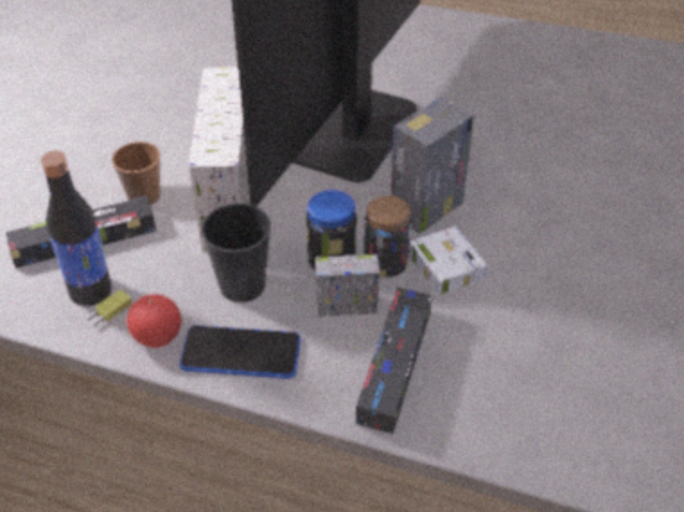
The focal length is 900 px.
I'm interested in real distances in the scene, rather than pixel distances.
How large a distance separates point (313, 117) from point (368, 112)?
15.9cm

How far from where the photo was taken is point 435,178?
1.225 m

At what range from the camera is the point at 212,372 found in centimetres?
110.6

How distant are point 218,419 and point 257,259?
0.901 meters

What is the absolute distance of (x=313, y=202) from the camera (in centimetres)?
117.0

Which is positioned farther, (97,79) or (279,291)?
(97,79)

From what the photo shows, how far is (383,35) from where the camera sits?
4.746 ft

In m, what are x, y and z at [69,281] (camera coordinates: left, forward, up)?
(0.354, 1.152, -0.033)

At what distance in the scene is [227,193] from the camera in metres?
1.174

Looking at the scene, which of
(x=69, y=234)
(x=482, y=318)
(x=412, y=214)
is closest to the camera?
(x=69, y=234)

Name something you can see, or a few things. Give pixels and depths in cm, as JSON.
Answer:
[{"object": "box", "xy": [447, 261], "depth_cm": 120.4}, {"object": "bottle", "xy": [74, 234], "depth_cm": 108.9}, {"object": "phone", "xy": [241, 351], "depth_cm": 112.3}]

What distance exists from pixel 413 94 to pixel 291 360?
1.936 ft

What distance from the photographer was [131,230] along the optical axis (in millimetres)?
1262

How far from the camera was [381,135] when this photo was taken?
1.418 meters

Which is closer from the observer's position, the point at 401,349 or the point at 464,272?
the point at 401,349

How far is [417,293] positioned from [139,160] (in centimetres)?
47.0

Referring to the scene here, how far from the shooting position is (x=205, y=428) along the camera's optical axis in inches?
75.96

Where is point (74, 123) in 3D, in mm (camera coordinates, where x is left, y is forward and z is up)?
(442, 1460, 220)
